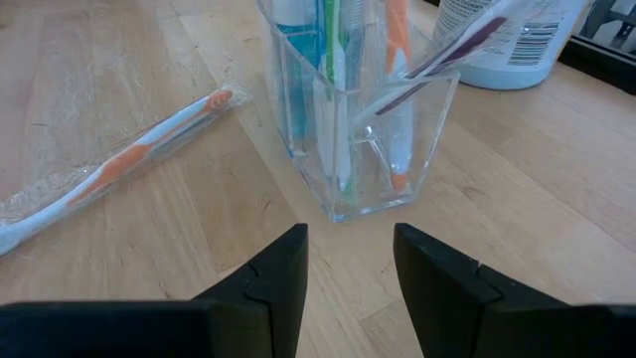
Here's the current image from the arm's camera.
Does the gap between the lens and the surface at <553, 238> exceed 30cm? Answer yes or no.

no

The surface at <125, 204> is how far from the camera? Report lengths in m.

approximately 0.181m

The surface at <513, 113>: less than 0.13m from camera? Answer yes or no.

no

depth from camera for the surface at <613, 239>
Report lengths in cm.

approximately 16.7cm

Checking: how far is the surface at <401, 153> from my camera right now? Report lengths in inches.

approximately 6.4in

